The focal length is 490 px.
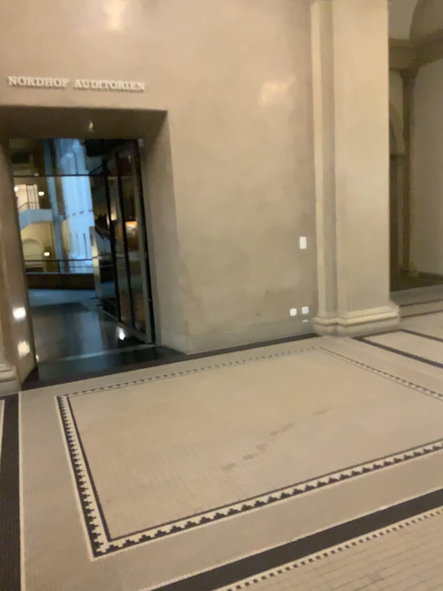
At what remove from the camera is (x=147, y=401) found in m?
4.20

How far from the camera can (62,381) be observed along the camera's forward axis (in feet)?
16.2

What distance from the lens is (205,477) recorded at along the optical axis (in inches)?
115

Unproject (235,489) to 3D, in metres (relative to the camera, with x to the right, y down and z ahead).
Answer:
(0.08, 1.14, 2.77)

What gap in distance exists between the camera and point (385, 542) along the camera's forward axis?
7.43 ft

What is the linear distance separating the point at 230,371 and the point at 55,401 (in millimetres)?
1679

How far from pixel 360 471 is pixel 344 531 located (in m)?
0.60

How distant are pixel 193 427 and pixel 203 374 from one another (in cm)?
126

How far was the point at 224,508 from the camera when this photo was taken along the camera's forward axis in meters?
2.61

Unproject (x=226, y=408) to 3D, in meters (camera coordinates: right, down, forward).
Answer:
(0.05, 0.97, 3.96)

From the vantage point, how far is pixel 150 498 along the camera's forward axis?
2723 mm

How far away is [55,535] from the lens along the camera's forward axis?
244 cm

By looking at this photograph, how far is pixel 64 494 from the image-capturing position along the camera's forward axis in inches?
111

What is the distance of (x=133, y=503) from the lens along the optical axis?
106 inches

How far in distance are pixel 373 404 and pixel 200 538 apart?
78.0 inches

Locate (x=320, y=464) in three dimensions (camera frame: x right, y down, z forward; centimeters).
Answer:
(62, 108, 300)
